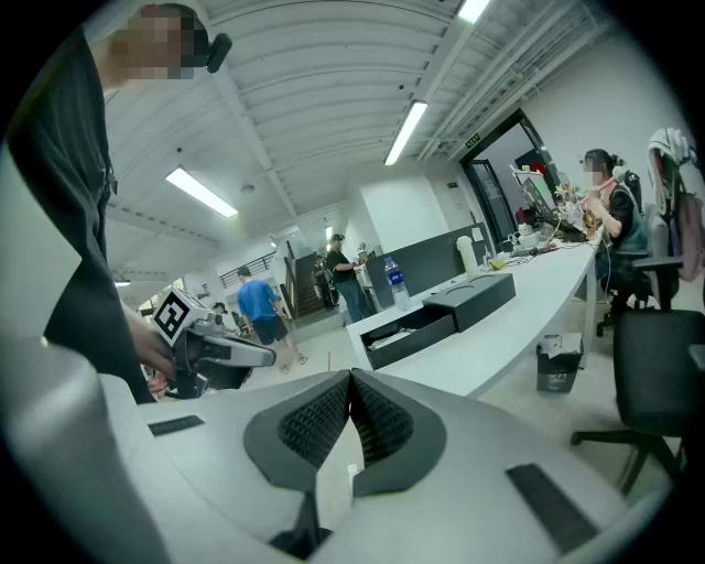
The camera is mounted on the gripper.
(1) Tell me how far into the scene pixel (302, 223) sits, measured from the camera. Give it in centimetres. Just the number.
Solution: 367.8
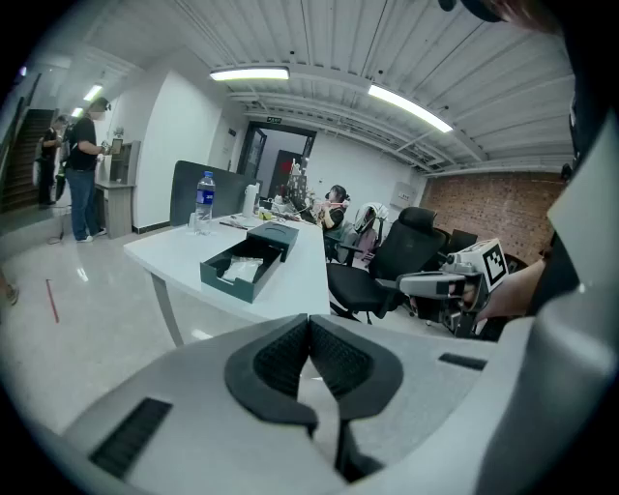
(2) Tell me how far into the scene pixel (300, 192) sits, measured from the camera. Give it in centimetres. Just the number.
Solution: 134.7
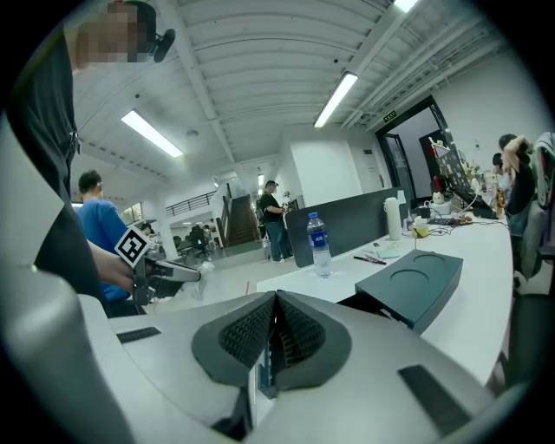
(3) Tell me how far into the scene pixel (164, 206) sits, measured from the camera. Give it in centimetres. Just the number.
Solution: 311.6
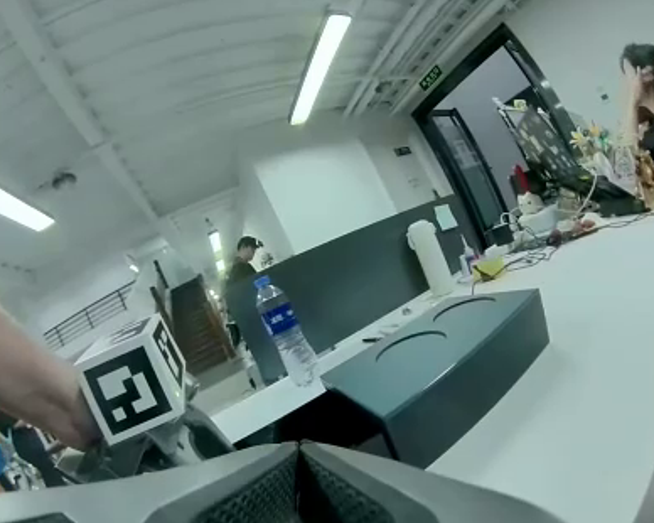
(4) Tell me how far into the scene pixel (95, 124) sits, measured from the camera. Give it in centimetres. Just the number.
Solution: 140.7
